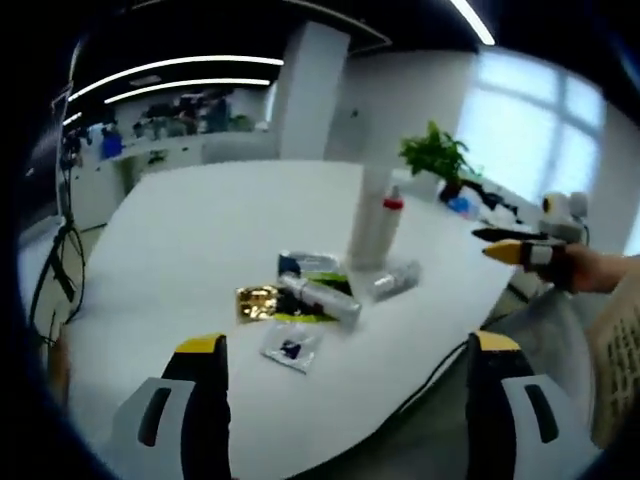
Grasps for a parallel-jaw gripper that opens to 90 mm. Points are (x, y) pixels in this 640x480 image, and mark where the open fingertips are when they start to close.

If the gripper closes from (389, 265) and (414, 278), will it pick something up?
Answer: No

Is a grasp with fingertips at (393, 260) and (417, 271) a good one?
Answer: No

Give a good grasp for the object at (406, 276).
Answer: [[373, 275], [397, 301]]

